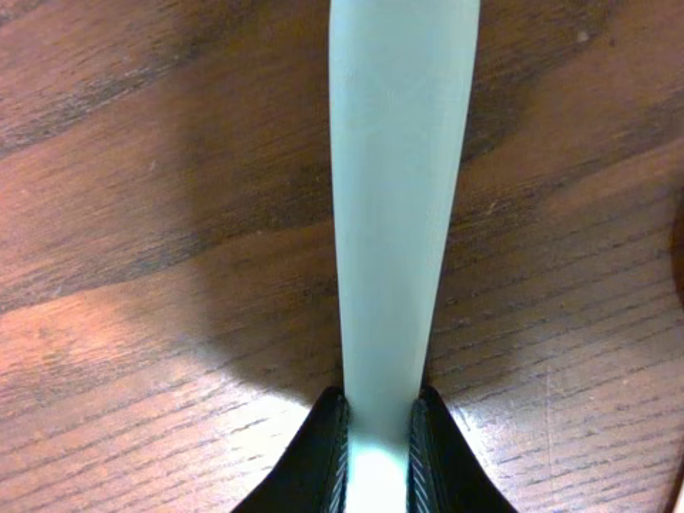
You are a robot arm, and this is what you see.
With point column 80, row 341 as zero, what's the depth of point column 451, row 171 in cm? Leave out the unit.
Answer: -2.2
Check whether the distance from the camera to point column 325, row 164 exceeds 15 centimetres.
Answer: No.
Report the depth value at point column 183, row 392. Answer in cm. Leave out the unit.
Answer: 10.3
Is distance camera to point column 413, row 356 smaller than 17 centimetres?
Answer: Yes.
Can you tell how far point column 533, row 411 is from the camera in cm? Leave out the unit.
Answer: 9.4
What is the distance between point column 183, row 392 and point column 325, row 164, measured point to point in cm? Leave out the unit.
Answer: 5.9
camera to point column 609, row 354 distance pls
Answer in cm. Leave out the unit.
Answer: 8.8
